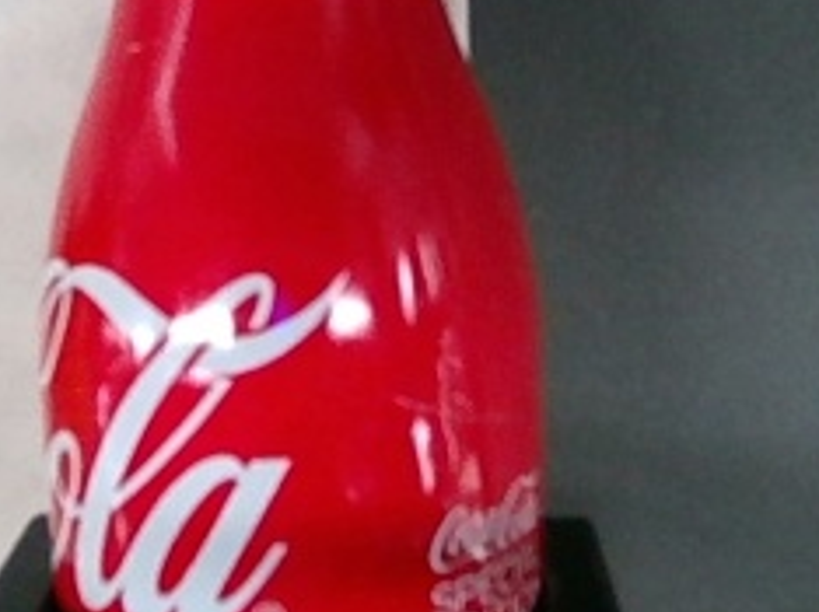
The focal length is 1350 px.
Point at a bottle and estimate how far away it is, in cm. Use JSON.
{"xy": [288, 285], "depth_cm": 11.7}
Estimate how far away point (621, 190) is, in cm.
18.8
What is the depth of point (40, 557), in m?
0.138
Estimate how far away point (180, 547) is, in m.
0.118
